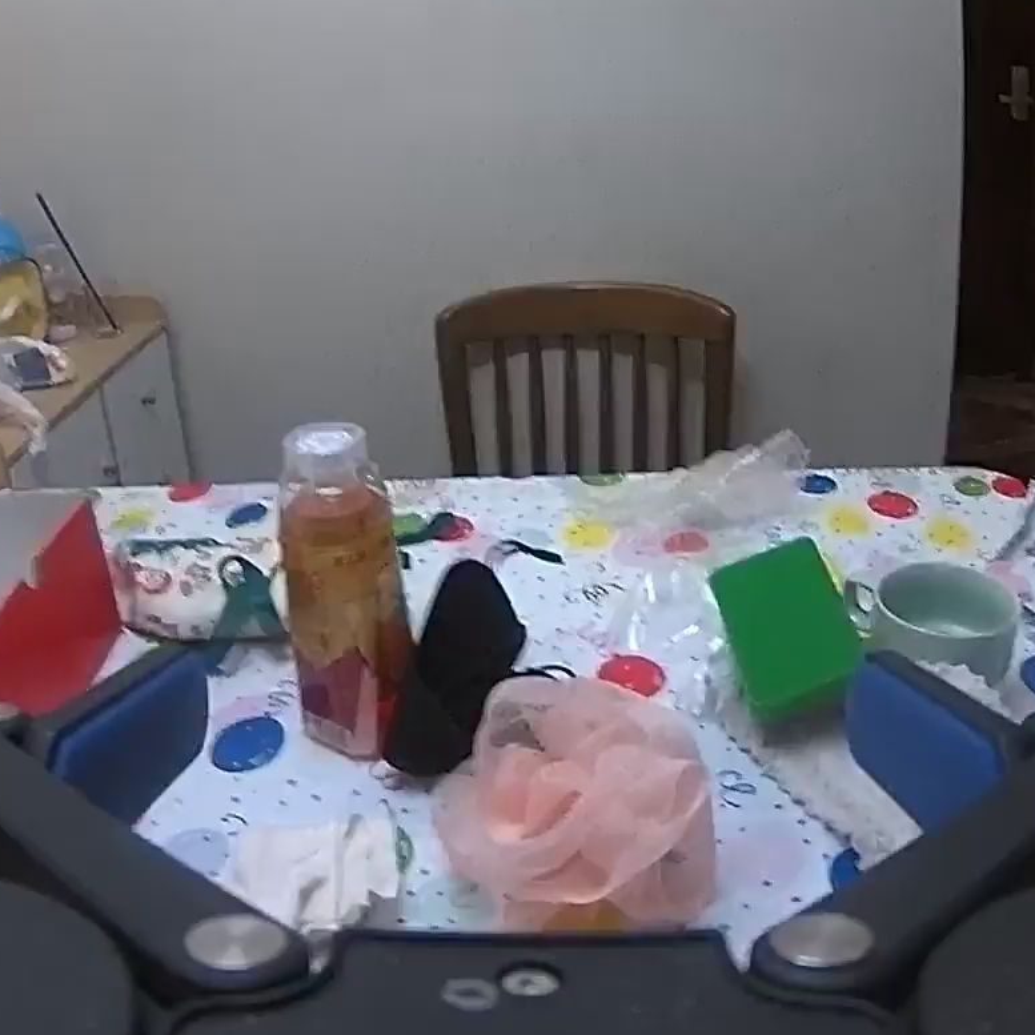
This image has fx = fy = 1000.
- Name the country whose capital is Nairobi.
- Nairobi is the capital of Kenya.
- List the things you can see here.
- There is a bottle with a clear cap, a black cloth-like item, a peach mesh puff, a green block, a mug, a red box-like object, clear plastic wrapping, a chair and a cabinet.
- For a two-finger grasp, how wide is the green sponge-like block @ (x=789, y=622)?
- 66 millimetres
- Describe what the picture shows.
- A gripper with blue pads faces a cluttered table with a colourful dotted tablecloth, with a wooden chair and a plain wall behind it.
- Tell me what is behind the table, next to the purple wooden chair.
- The wooden chair is brown, not purple, and a plain pale wall is behind it.
